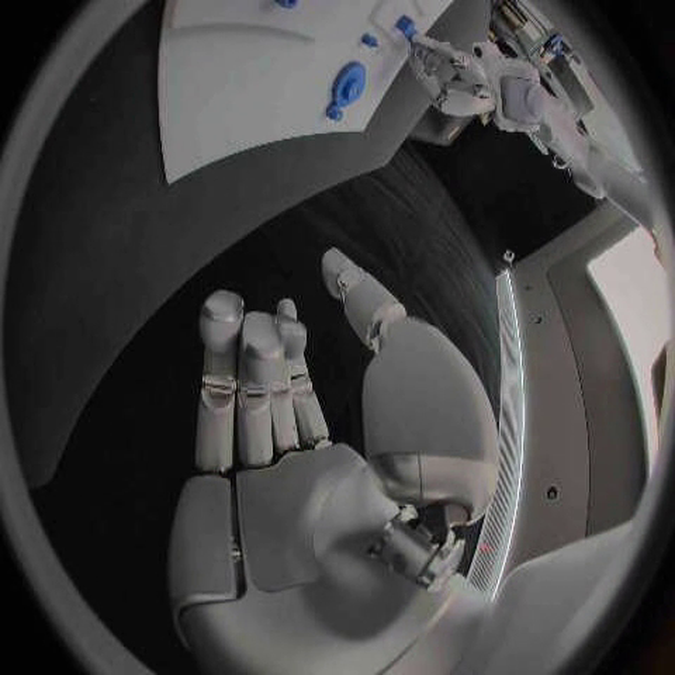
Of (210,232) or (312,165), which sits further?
(312,165)

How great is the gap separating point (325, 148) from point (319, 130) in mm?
65

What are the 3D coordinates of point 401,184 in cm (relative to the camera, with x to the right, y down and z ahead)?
(65.6, -115.9, 152.3)

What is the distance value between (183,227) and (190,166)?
69 millimetres

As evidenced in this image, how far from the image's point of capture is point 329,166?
36.7cm

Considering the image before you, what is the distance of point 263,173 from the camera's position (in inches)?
9.02

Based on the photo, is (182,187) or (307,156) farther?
(307,156)

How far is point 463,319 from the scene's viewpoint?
1.376m

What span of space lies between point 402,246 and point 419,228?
40.6cm

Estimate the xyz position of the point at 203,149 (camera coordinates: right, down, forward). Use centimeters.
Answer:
(-12.5, -14.5, 12.3)

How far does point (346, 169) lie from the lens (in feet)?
1.473

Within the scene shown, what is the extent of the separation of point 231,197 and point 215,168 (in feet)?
0.190

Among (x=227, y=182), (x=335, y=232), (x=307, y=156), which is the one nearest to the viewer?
(x=227, y=182)

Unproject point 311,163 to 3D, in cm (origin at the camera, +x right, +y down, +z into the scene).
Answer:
(-4.1, -26.5, 30.5)

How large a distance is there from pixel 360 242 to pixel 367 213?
25.9cm

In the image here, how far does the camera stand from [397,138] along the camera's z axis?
1.662 feet

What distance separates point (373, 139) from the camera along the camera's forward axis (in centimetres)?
40.5

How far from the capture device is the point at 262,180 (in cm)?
23.9

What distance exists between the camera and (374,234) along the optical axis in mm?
1107

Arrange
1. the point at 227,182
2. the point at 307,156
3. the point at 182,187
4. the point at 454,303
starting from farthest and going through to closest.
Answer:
the point at 454,303, the point at 307,156, the point at 227,182, the point at 182,187

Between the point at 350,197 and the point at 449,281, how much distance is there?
0.992 m

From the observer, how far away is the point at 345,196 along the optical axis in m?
1.086

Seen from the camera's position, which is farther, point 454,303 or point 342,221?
point 454,303
